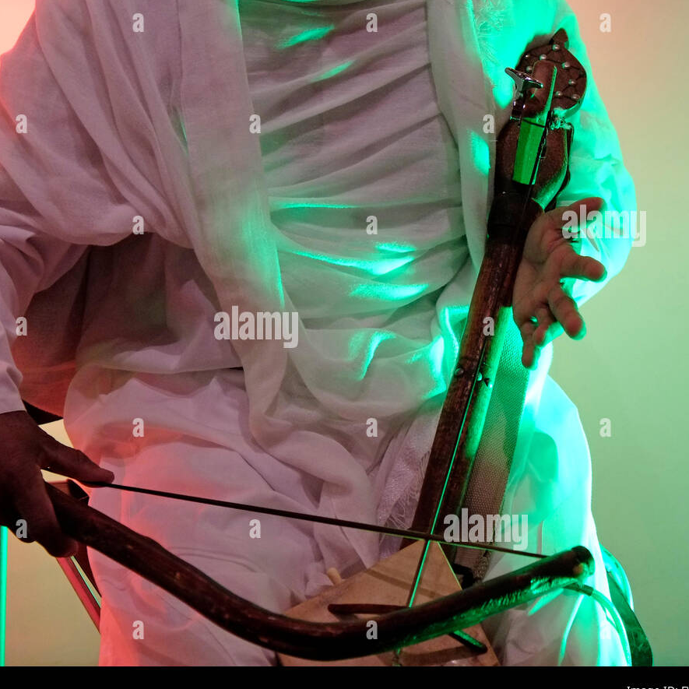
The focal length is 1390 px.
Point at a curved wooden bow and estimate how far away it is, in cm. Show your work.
Location: (302, 630)
Edge pixels: (63, 529), (585, 577)
Size in pixels = √((585 - 63)² + (577 - 529)²) = 524 px
Real size ≈ 47.0 cm
Depth = focal length · real size / size in pixels = 1390 · 47.0 / 524 = 124.7 cm
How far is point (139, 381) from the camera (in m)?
1.62
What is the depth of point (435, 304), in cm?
168.8
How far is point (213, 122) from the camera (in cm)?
152.6
